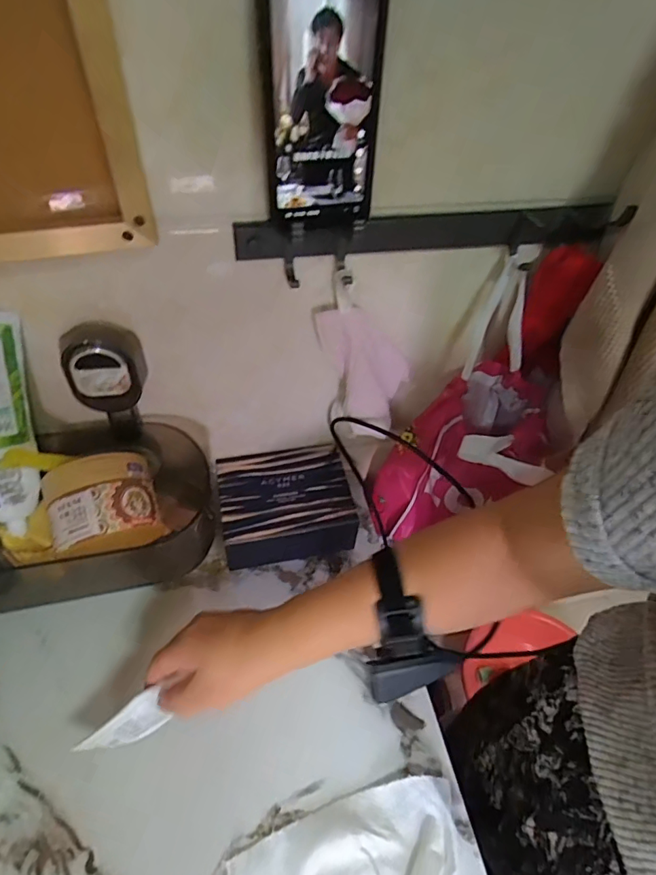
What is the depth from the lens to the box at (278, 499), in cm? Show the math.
Edges: (220, 523), (355, 504)
True span parallel to the image plane ≈ 16.3 cm
Span in pixels = √((355 - 220)² + (523 - 504)²) = 136 px
Focal length ≈ 480 px
Distance from the camera = focal length · true span / span in pixels = 480 · 16.3 / 136 = 57.5 cm
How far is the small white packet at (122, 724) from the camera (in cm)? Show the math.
Edges: (75, 752), (160, 688)
True span parallel to the image plane ≈ 8.9 cm
Span in pixels = √((160 - 75)² + (752 - 688)²) = 106 px
Distance from the camera = focal length · true span / span in pixels = 480 · 8.9 / 106 = 40.3 cm
